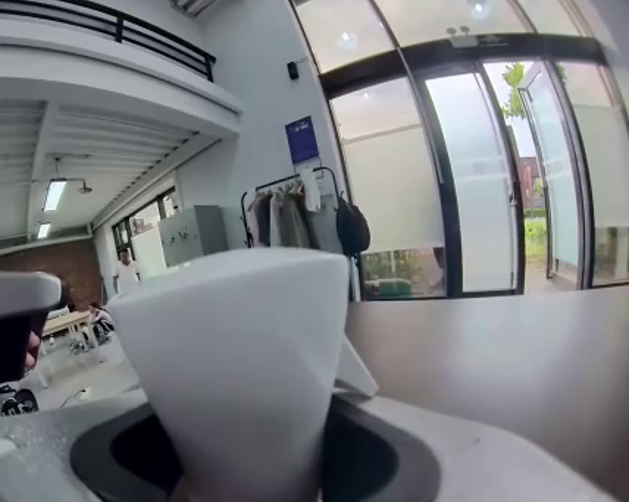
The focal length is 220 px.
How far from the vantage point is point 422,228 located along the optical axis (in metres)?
2.249

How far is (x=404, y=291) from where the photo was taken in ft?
7.905

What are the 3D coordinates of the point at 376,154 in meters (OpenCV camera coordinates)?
(0.665, -0.986, 2.291)

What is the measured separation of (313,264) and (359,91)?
280.8 centimetres

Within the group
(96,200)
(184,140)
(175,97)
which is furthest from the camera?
(96,200)

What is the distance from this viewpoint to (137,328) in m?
0.048

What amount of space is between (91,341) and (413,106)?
5.522 m

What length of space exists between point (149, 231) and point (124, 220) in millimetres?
1188

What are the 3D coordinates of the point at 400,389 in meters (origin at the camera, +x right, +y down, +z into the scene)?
(0.117, 0.169, 0.253)

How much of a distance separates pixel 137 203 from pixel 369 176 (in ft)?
13.524

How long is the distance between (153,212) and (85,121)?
2466 mm

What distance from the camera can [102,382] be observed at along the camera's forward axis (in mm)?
1457

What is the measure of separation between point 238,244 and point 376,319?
239.0cm

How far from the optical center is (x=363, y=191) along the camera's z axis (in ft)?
7.834

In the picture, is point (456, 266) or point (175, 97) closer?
point (175, 97)

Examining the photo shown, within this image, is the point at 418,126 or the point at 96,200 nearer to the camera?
the point at 418,126

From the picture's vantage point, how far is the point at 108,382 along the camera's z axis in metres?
1.484

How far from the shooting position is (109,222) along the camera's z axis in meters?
3.922

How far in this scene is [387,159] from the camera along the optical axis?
2.262 meters

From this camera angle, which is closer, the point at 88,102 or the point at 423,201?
the point at 88,102

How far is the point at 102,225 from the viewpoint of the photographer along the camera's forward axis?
12.678 ft

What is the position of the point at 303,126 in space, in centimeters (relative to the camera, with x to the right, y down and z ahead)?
(-6.6, -125.3, 215.3)

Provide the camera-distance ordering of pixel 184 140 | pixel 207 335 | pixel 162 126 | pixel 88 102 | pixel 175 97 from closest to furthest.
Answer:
pixel 207 335 → pixel 88 102 → pixel 175 97 → pixel 162 126 → pixel 184 140
